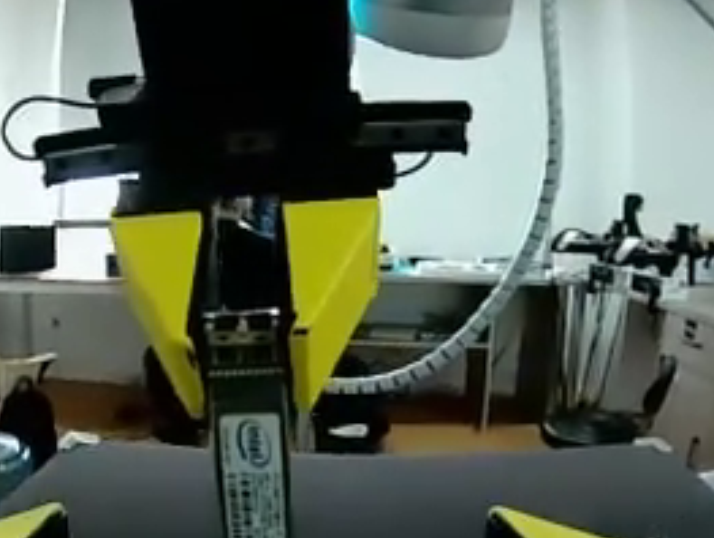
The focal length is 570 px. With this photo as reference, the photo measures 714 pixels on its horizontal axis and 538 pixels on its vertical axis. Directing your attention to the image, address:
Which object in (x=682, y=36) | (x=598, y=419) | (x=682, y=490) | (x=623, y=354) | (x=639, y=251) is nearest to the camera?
(x=682, y=490)

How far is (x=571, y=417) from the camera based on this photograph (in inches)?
66.43

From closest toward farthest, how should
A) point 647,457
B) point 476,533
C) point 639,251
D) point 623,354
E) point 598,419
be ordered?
point 476,533 → point 647,457 → point 598,419 → point 639,251 → point 623,354

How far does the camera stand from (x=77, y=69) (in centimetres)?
279.1

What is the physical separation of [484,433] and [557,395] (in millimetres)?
397

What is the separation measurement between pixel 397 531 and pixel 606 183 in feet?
9.513

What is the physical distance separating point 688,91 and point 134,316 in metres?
3.403

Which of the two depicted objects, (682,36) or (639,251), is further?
(682,36)

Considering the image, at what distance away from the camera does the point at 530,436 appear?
2.603m

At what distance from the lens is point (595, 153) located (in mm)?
2910

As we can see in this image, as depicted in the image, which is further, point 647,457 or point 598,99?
point 598,99

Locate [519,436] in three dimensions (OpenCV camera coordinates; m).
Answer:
(0.801, 0.784, 2.596)

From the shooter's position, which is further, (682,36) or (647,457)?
(682,36)

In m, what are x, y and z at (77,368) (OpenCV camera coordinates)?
(-1.580, 0.557, 2.935)

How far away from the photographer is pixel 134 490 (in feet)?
1.534

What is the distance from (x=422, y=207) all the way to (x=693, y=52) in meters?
1.948

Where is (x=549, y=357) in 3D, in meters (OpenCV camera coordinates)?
(0.982, 0.428, 2.751)

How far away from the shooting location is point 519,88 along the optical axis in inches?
115.06

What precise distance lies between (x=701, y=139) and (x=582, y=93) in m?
0.782

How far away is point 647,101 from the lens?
282.1cm

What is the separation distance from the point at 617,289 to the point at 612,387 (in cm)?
40.7

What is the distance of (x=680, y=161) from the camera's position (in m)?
2.835

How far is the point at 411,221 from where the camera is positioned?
2.959 metres
